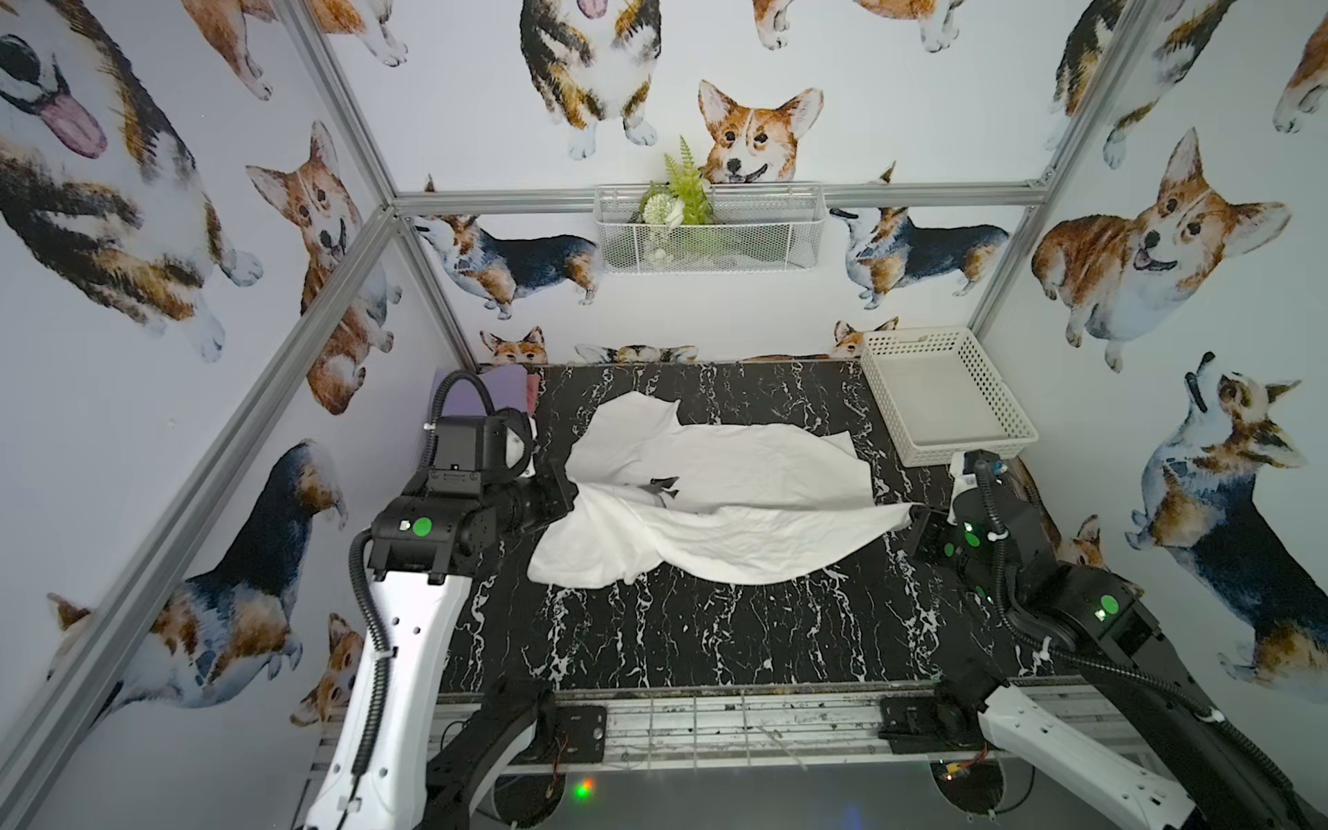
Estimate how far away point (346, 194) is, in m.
0.839
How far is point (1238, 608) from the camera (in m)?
0.650
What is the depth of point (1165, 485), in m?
0.753
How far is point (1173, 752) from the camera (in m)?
0.434
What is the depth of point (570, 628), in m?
0.857
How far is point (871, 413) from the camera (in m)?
1.146
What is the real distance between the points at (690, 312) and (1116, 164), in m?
0.794
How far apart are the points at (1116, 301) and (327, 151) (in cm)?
127.0
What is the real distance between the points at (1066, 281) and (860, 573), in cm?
65.2
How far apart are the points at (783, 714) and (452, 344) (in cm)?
99.1
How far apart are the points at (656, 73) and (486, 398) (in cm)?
58.8
